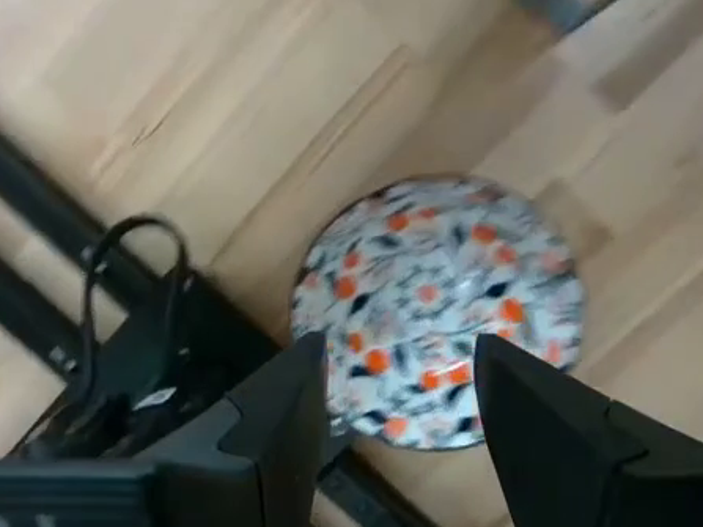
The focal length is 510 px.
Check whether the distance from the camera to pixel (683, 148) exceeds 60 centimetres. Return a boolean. false
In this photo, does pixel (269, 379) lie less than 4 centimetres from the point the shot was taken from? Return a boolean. false
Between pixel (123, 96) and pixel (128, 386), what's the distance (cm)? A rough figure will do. roughly 15 centimetres
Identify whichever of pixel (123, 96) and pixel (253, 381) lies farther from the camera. pixel (123, 96)
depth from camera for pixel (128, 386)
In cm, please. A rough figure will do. roughly 25 centimetres
